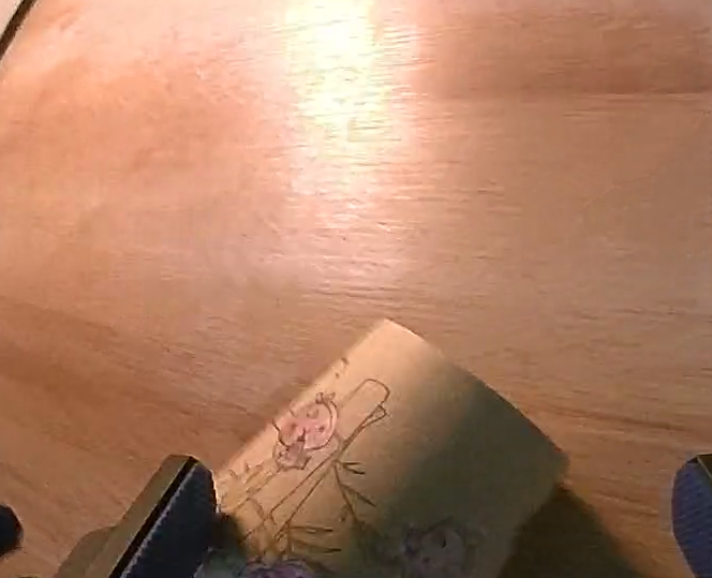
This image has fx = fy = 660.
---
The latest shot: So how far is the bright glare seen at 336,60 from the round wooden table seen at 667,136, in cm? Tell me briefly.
Just about 13.4cm.
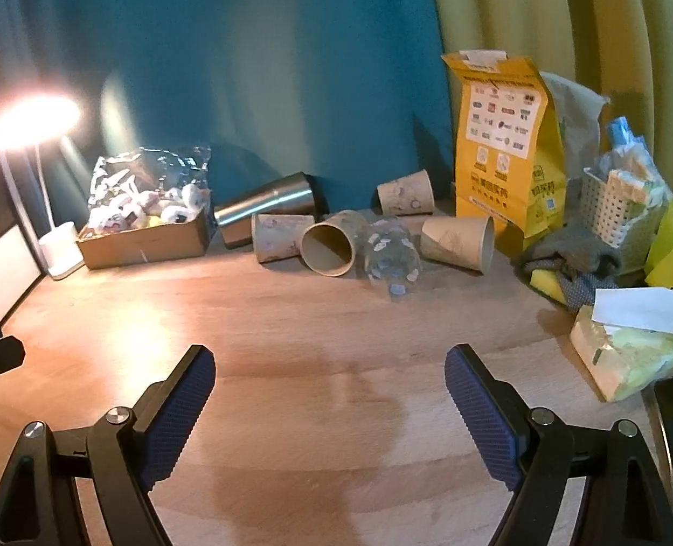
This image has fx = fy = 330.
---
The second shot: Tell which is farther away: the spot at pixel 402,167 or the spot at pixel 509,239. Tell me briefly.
Farther: the spot at pixel 402,167
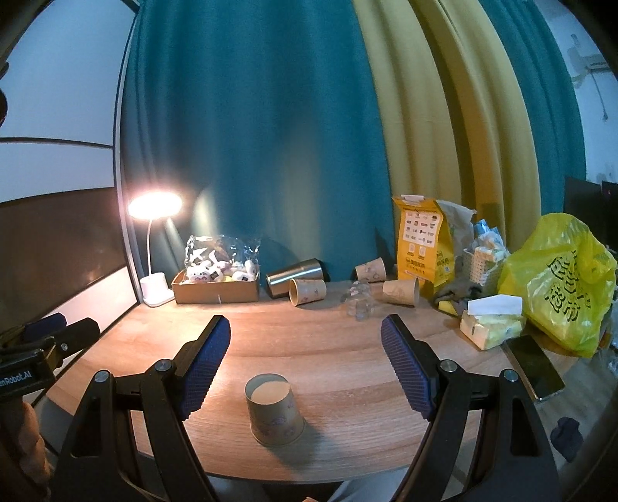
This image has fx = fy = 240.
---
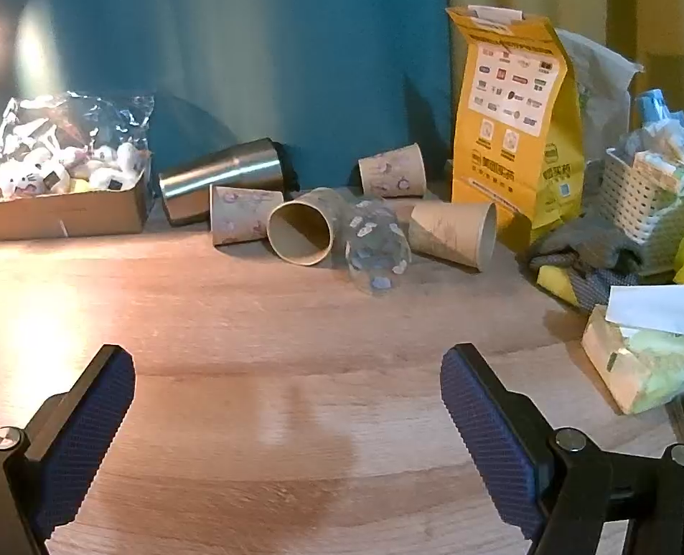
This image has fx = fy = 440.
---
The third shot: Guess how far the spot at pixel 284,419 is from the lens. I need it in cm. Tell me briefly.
Approximately 22.3cm.
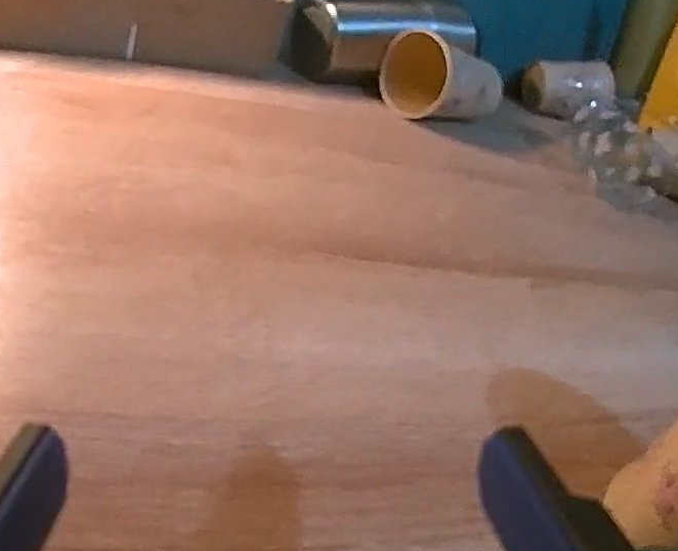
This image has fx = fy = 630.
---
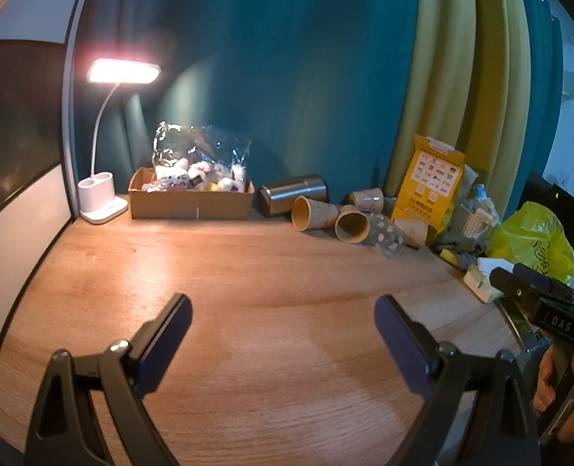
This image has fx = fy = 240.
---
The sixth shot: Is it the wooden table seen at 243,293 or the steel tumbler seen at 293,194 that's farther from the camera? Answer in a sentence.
That's the steel tumbler.
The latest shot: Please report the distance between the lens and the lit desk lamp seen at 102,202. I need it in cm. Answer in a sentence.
The lit desk lamp seen at 102,202 sits about 40.2cm away.
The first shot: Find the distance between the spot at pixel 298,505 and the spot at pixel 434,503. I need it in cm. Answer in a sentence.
They're about 2.5cm apart.
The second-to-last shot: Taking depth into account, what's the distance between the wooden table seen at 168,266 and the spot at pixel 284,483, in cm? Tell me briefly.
Close to 10.4cm.
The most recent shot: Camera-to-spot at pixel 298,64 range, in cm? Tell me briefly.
About 44.6cm.
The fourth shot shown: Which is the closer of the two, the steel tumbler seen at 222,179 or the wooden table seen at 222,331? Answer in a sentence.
The wooden table is closer to the camera.
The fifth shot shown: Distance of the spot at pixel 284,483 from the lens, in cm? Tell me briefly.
17.0cm, roughly.
